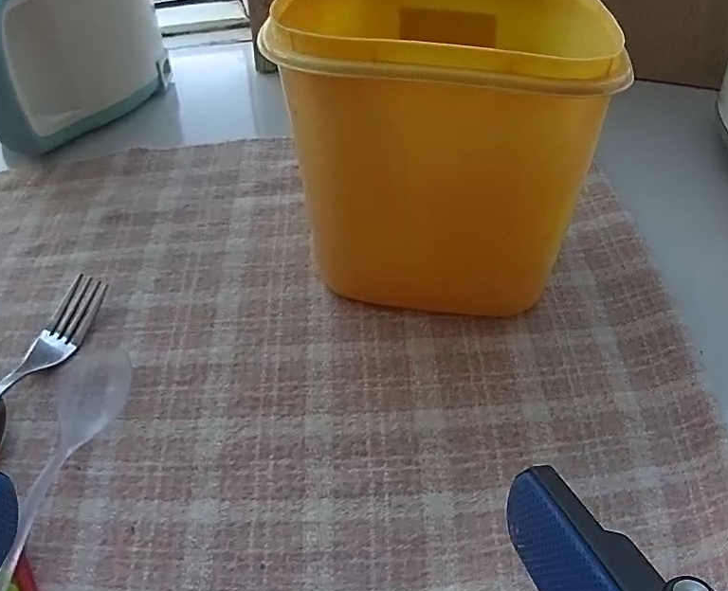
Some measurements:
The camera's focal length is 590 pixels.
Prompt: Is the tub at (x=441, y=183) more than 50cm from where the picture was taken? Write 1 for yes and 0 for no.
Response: 0

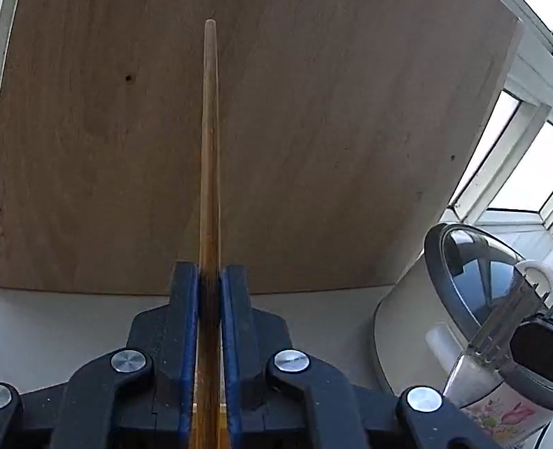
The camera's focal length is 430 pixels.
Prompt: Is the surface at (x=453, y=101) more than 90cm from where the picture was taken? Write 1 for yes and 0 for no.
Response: 0

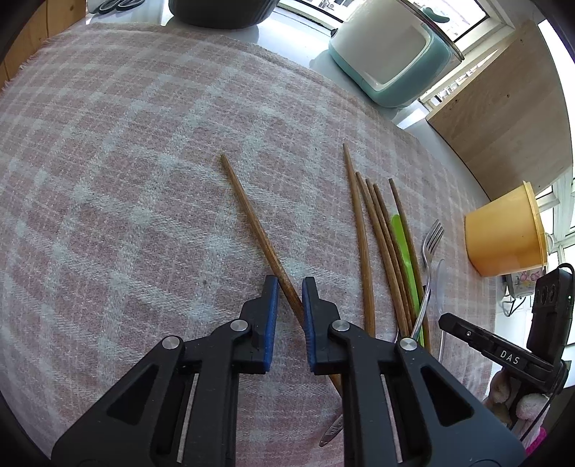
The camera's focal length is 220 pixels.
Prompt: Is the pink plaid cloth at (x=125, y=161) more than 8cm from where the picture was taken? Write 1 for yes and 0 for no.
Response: 1

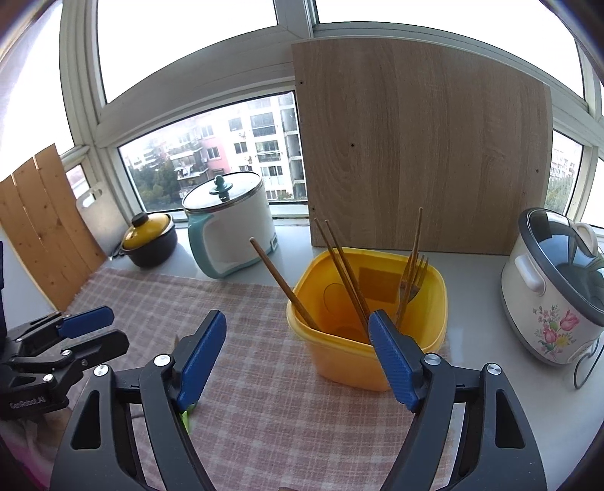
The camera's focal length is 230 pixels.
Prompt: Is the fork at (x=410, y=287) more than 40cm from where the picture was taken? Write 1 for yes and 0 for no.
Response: 0

